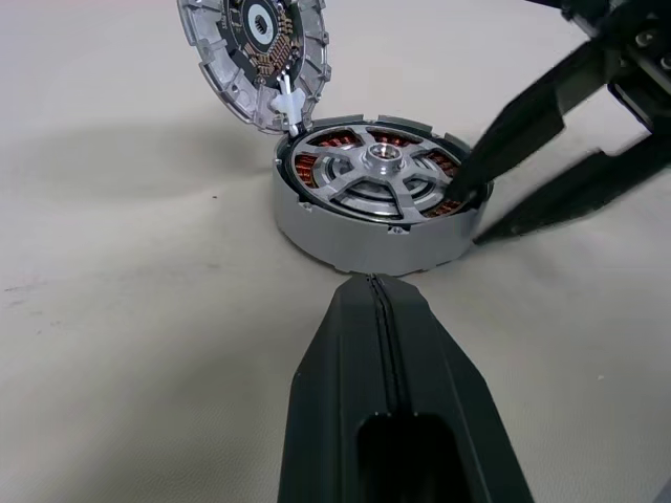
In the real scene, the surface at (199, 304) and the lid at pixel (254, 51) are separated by 0.107 metres, point to point.
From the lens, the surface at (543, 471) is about 0.112 metres away.
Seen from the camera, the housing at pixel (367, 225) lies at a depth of 0.148 metres.
